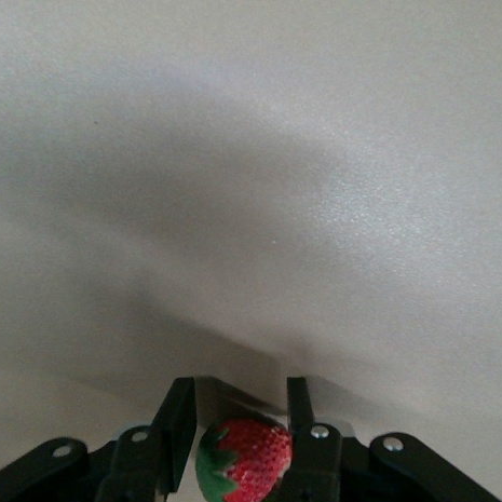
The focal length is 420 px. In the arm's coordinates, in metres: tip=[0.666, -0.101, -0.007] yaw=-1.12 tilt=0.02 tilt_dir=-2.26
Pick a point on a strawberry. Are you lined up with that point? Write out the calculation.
Strawberry: pixel (245, 464)
Where the gripper would land: (241, 412)
Offset right in the picture ≈ 0.002 m
Offset up in the picture ≈ -0.005 m
Picture right, in the arm's axes = (cos(yaw), sin(yaw)) = (cos(-1.12), sin(-1.12)) = (0.436, -0.900)
Picture up, in the arm's axes = (-sin(yaw), cos(yaw)) = (0.900, 0.436)
Move = offset right * picture right + offset up * picture up = 0.002 * (0.436, -0.900) + (-0.005) * (0.900, 0.436) = (-0.004, -0.004) m
New position = tip + move = (0.666, -0.101) + (-0.004, -0.004) = (0.662, -0.105) m
Distance to move = sqrt((-0.004)^2 + (-0.004)^2) = 0.006 m
Lined up (within 0.02 m)? 0.006 < 0.02, so yes
